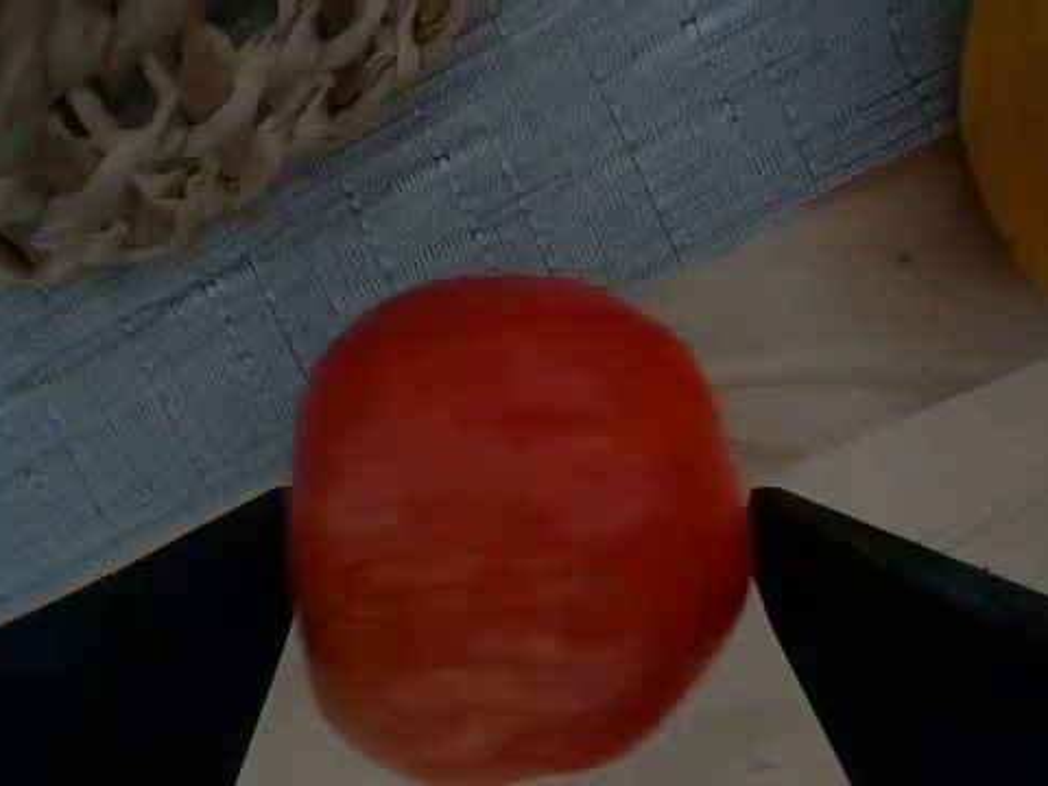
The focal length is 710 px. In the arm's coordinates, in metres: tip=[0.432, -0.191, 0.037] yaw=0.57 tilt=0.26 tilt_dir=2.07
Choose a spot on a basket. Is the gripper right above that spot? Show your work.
Basket: at (18, 138)
Going straight down, the gripper lands at: (538, 523)
Offset right in the picture ≈ -0.063 m
Offset up in the picture ≈ 0.051 m
Picture right, in the arm's axes = (cos(yaw), sin(yaw)) = (cos(0.57), sin(0.57)) = (0.842, 0.540)
Picture up, in the arm's axes = (-sin(yaw), cos(yaw)) = (-0.540, 0.842)
Move = offset right * picture right + offset up * picture up = -0.063 * (0.842, 0.540) + 0.051 * (-0.540, 0.842) = (-0.081, 0.009) m
Target = tip + move = (0.432, -0.191) + (-0.081, 0.009) = (0.351, -0.182) m
Length of the move = sqrt((-0.081)^2 + 0.009^2) = 0.081 m
Lined up (within 0.02 m)? 0.081 >= 0.02, so no
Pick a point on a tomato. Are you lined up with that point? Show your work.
Tomato: at (518, 525)
Going straight down, the gripper lands at: (538, 523)
Offset right in the picture ≈ -0.005 m
Offset up in the picture ≈ 0.007 m
Picture right, in the arm's axes = (cos(yaw), sin(yaw)) = (cos(0.57), sin(0.57)) = (0.842, 0.540)
Picture up, in the arm's axes = (-sin(yaw), cos(yaw)) = (-0.540, 0.842)
Move = offset right * picture right + offset up * picture up = -0.005 * (0.842, 0.540) + 0.007 * (-0.540, 0.842) = (-0.008, 0.003) m
Target = tip + move = (0.432, -0.191) + (-0.008, 0.003) = (0.424, -0.188) m
Length of the move = sqrt((-0.008)^2 + 0.003^2) = 0.009 m
Lined up (within 0.02 m)? 0.009 < 0.02, so yes
